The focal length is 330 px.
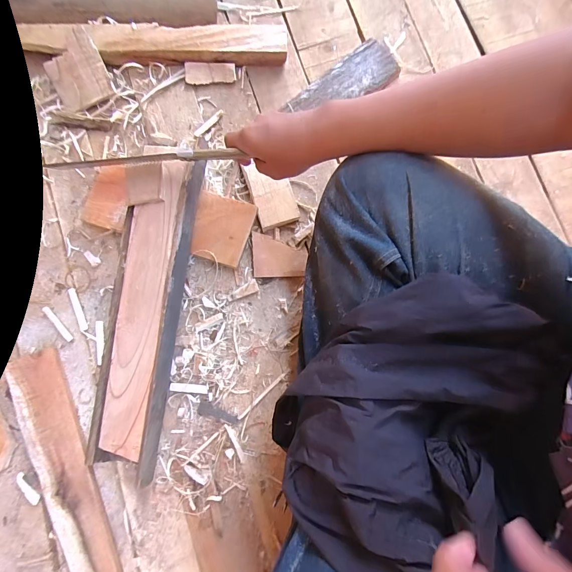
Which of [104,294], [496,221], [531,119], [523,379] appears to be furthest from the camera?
[104,294]

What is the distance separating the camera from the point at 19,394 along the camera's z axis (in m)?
0.429

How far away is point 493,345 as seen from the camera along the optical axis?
0.292 metres

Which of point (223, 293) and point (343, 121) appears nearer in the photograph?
point (343, 121)

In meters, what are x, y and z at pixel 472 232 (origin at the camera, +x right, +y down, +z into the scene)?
(0.173, -0.050, 0.310)

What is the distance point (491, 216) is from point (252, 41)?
0.443m

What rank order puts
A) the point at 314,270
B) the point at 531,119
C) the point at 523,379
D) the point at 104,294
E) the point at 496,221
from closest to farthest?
the point at 531,119
the point at 523,379
the point at 496,221
the point at 314,270
the point at 104,294

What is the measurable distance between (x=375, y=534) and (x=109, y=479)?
1.169 feet

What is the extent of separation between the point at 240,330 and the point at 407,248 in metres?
0.259

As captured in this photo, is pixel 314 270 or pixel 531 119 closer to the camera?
pixel 531 119

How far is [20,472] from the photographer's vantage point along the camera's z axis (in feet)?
1.392

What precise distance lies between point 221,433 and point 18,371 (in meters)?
0.276

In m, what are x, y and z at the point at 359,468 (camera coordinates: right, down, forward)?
(0.059, 0.147, 0.270)

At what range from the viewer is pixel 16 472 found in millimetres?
432

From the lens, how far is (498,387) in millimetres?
288

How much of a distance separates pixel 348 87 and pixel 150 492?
65.0 centimetres

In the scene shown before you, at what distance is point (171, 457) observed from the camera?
0.440 meters

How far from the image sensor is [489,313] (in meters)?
0.277

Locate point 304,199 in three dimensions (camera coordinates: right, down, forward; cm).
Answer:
(2.8, -13.2, 51.1)

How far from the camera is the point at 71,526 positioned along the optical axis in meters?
0.402

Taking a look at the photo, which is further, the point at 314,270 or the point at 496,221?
the point at 314,270

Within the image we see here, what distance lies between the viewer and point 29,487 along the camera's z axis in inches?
16.53

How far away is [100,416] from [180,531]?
0.596ft
